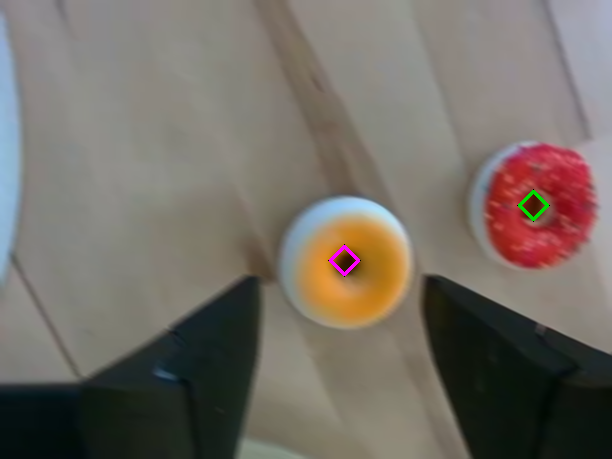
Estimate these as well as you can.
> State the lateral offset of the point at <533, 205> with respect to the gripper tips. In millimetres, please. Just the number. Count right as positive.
75
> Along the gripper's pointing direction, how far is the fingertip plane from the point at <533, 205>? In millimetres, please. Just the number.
56
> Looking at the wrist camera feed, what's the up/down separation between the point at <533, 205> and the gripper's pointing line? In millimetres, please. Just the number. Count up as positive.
8
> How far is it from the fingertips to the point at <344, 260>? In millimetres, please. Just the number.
48
